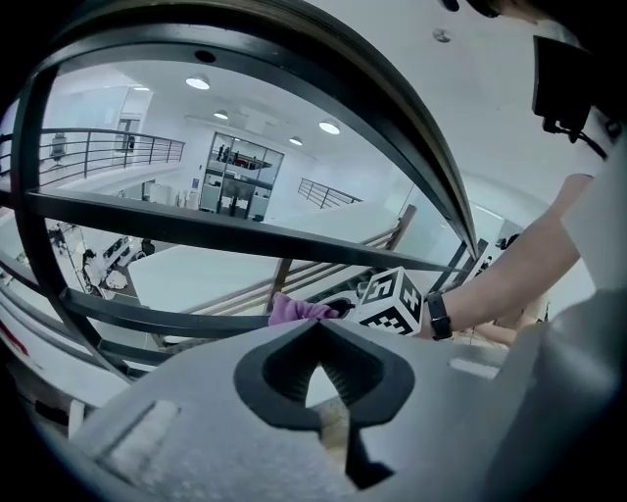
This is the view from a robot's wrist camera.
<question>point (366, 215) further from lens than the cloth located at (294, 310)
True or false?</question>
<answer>True</answer>
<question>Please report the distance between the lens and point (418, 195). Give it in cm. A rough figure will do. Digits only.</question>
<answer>391</answer>
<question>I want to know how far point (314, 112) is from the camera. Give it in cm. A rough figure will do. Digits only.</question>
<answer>377</answer>
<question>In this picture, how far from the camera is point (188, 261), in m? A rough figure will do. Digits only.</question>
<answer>1.50</answer>
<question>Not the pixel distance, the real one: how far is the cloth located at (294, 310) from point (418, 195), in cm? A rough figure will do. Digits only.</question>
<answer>516</answer>
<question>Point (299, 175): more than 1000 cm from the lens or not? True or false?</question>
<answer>False</answer>
